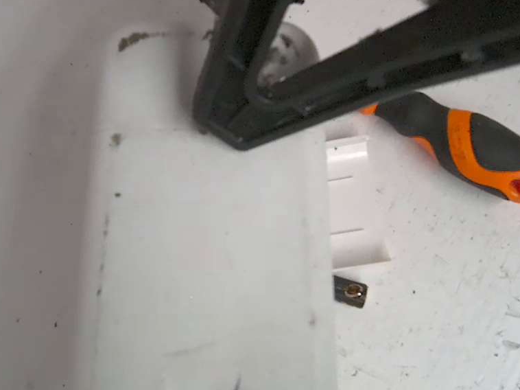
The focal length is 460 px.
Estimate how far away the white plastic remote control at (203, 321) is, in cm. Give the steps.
Actual size ~ 5.0 cm
Opposite edges: (79, 316), (334, 327)
Size in the image = sqrt((334 - 79)**2 + (327 - 316)**2) = 255 px
Distance from the camera = focal length * actual size / size in the image = 460 * 5.0 / 255 = 9.0 cm
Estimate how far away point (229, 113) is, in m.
0.093
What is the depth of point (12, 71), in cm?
26.2
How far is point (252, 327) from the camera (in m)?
0.089
